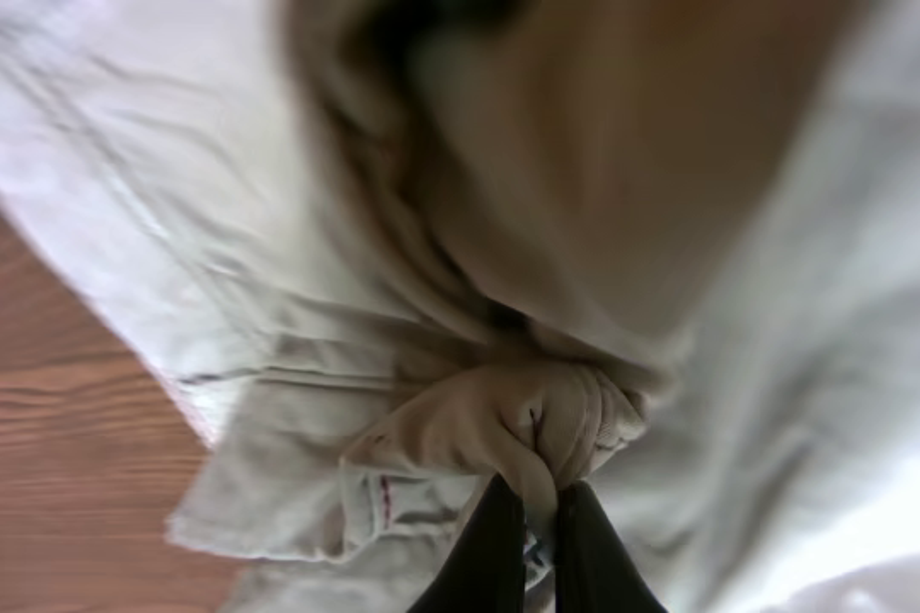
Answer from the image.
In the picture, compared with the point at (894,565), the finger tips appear higher.
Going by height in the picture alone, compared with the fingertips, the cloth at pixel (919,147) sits higher.
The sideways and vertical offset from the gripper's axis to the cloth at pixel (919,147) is 56 mm to the right and 58 mm up.
